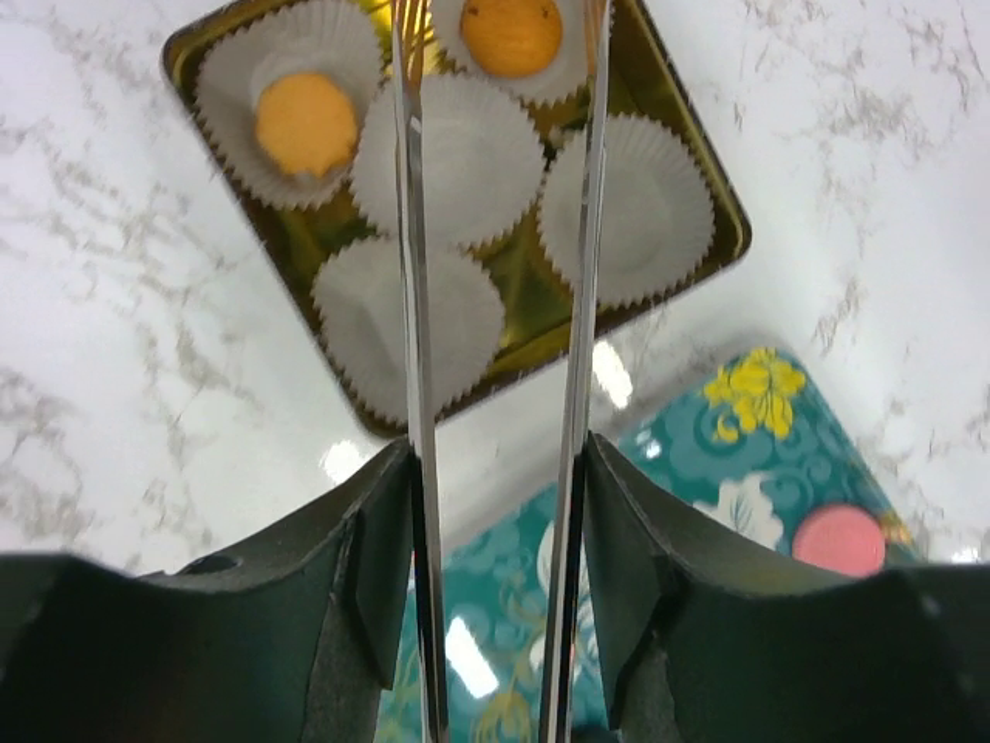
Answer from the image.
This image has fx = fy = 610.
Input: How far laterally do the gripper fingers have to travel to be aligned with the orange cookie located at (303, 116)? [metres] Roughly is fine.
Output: 0.08 m left
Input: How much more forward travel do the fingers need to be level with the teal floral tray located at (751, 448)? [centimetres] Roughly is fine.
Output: approximately 8 cm
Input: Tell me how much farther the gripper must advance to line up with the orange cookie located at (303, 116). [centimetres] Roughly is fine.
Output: approximately 16 cm
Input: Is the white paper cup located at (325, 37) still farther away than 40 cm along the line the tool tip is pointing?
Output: no
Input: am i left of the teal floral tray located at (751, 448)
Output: yes
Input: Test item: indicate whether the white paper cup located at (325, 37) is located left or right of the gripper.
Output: left
